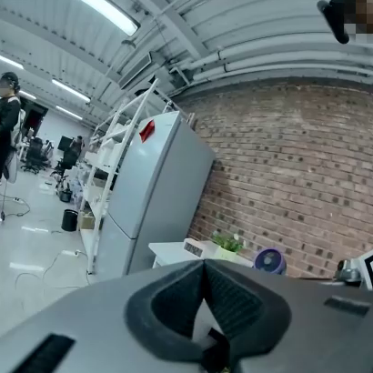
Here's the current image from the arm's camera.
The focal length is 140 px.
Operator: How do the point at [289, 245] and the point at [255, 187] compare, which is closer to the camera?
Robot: the point at [289, 245]
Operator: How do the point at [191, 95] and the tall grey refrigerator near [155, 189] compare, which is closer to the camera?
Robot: the tall grey refrigerator near [155, 189]
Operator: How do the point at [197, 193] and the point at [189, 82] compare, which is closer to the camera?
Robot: the point at [197, 193]
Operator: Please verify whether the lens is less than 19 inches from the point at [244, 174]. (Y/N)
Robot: N
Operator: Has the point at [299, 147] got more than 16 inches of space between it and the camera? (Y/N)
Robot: Y
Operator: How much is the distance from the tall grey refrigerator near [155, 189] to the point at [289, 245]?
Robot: About 37.0 inches, straight-line.
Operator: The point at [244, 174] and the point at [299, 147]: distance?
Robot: The distance is about 18.9 inches.
